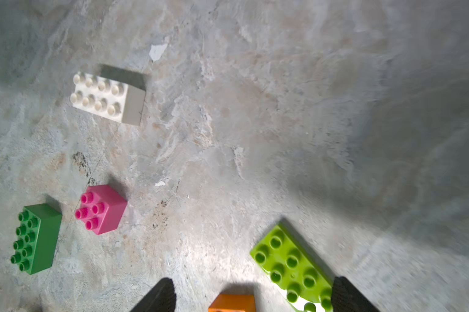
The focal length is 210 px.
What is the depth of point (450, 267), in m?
0.135
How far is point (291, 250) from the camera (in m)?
0.153
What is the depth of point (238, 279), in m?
0.179
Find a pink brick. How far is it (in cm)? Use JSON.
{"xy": [102, 208], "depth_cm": 19.3}
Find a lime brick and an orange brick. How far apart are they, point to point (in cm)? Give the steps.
Lime brick: pixel (282, 258), depth ≈ 15.5 cm
Orange brick: pixel (231, 310), depth ≈ 16.0 cm
Gap across the image ≈ 5.6 cm
Depth gap = 16.0 - 15.5 = 0.5 cm
Total distance = sqrt(gap across the image^2 + depth gap^2) = sqrt(5.6^2 + 0.5^2) = 5.6 cm
